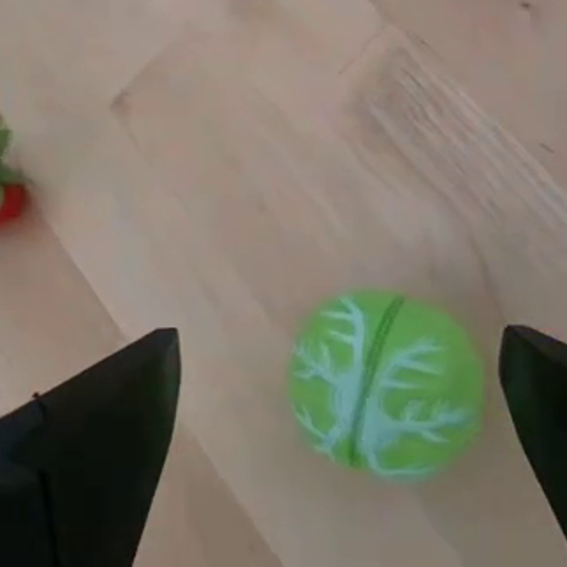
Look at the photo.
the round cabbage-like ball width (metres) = 0.049
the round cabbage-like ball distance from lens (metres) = 0.136
